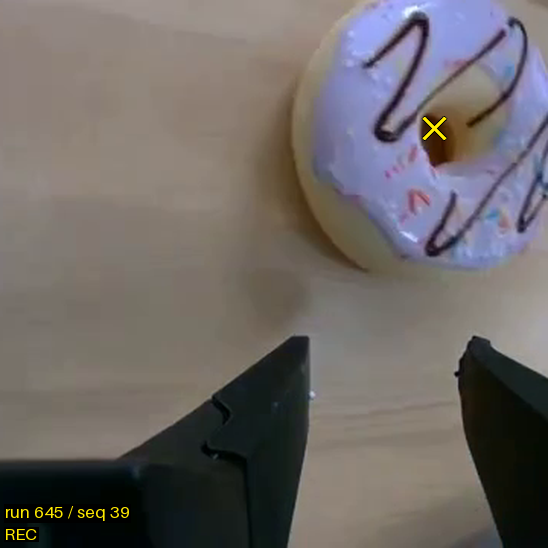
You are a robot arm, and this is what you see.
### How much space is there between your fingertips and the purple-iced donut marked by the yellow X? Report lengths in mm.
I estimate 77 mm.

